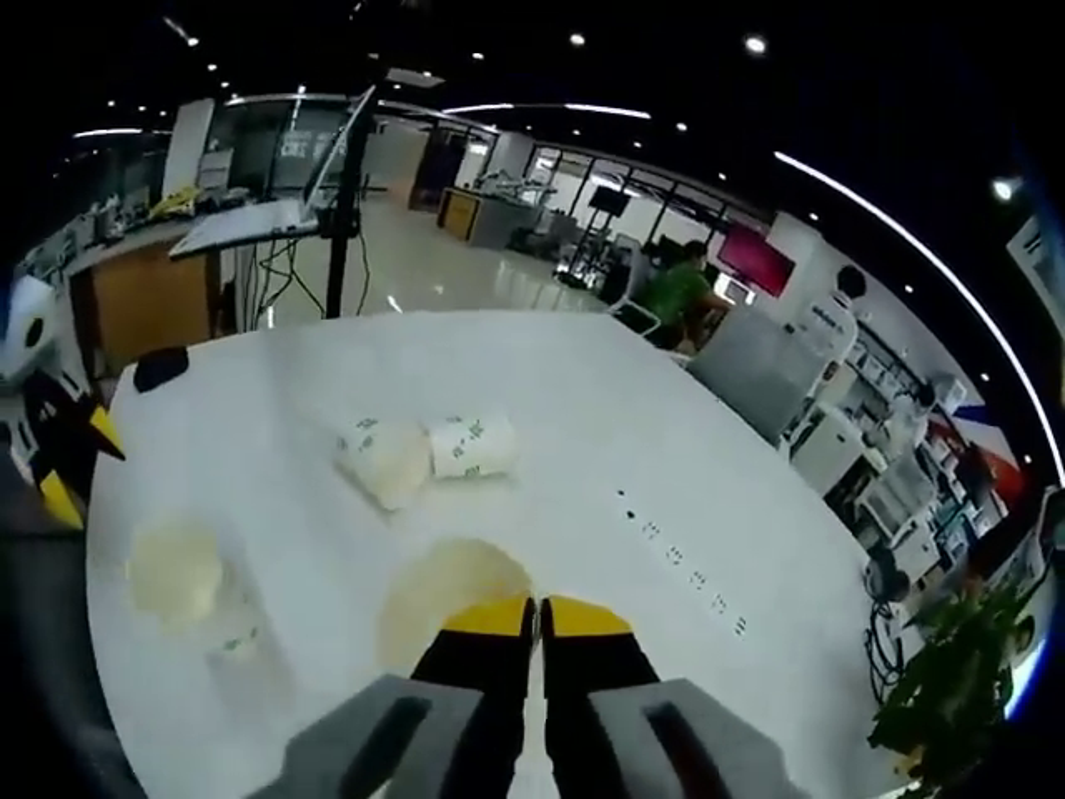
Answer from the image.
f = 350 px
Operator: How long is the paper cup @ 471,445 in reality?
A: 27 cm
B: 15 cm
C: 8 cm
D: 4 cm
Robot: C: 8 cm
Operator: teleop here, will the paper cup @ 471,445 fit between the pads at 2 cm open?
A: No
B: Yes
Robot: A: No
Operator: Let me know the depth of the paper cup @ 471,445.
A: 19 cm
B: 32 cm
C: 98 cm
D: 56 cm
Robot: B: 32 cm
